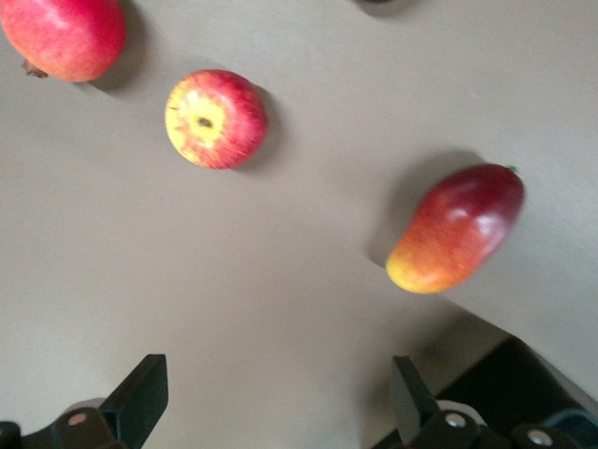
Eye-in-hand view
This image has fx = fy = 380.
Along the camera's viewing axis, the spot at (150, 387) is 135 millimetres out.
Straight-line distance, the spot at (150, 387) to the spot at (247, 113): 189 millimetres.
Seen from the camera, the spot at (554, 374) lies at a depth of 328 millimetres.
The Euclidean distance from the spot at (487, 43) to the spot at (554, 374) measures 284 millimetres.
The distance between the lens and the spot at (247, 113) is 266 millimetres.
